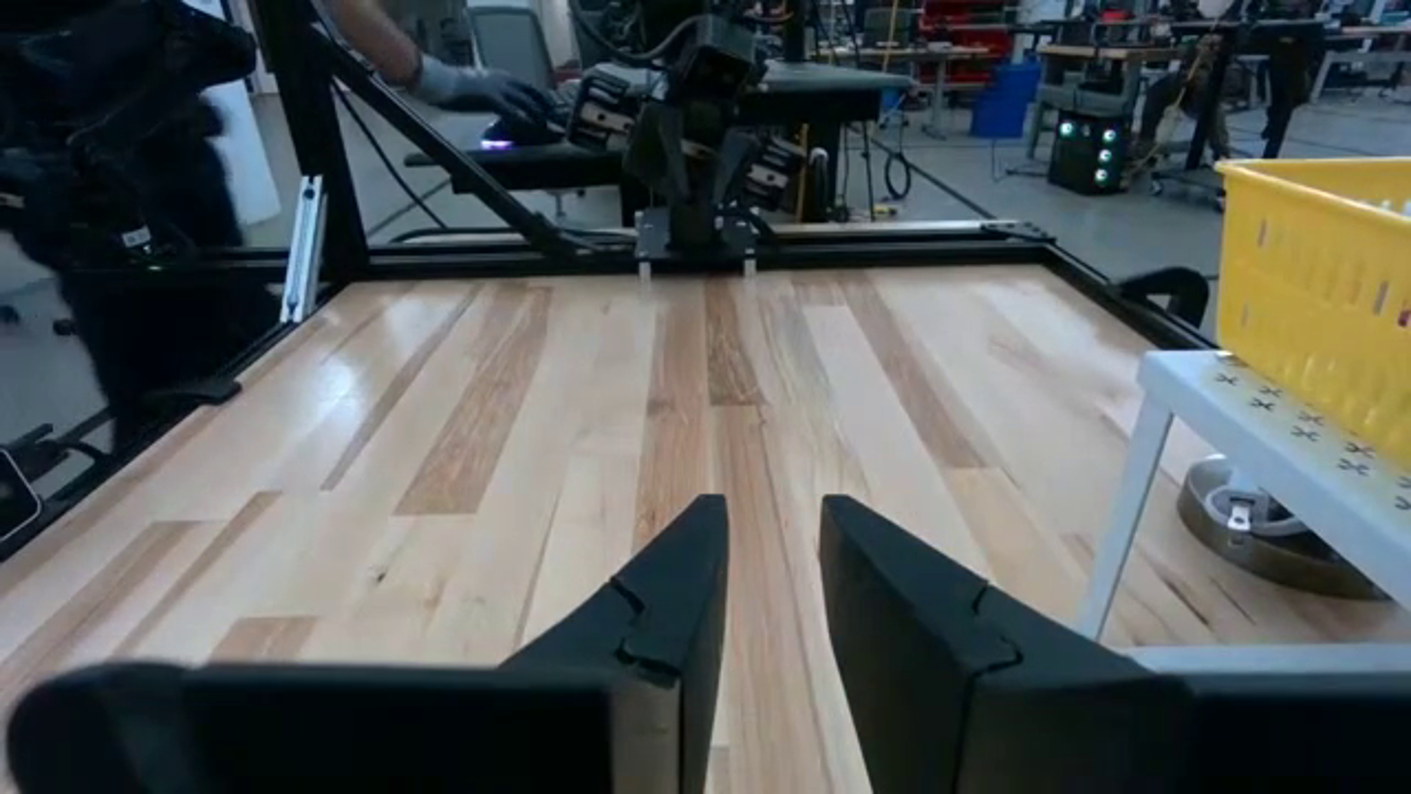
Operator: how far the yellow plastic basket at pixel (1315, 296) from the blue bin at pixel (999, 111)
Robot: Close to 5.311 metres.
